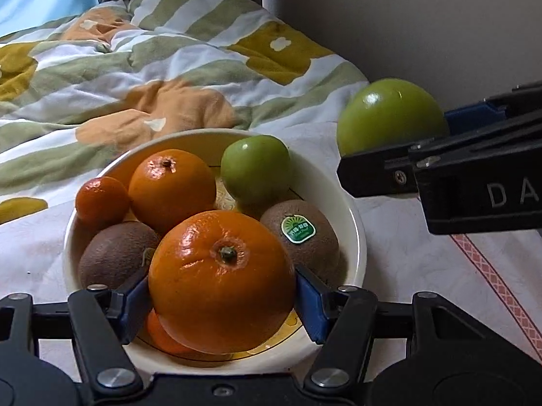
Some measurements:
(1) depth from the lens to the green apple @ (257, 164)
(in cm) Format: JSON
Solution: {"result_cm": 25.5}
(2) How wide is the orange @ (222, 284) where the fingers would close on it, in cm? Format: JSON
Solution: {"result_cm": 5.1}
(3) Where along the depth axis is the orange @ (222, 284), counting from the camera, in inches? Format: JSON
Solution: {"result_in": 4.5}
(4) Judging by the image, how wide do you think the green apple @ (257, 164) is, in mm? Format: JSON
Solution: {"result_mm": 51}
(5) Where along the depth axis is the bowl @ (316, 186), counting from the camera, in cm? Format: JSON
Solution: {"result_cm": 27.1}
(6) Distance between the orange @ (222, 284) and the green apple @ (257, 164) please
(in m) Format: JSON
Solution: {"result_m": 0.151}
